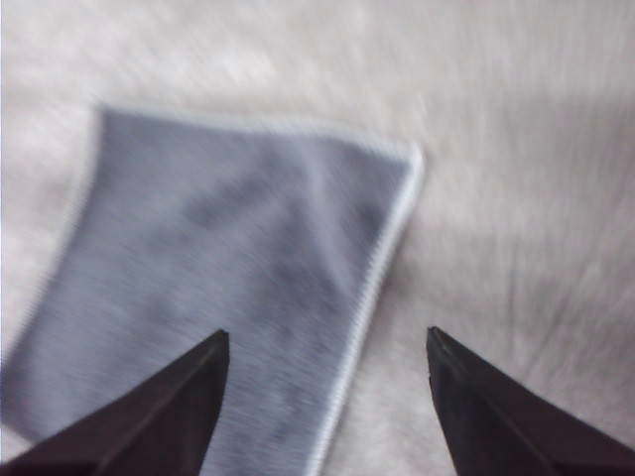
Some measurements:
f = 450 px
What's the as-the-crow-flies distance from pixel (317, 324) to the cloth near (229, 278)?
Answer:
Approx. 0.063 m
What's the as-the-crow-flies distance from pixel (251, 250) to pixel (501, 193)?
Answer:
Approx. 0.129 m
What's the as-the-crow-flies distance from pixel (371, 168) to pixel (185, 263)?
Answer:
Approx. 0.126 m
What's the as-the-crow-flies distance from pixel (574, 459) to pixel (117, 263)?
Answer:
Approx. 0.287 m
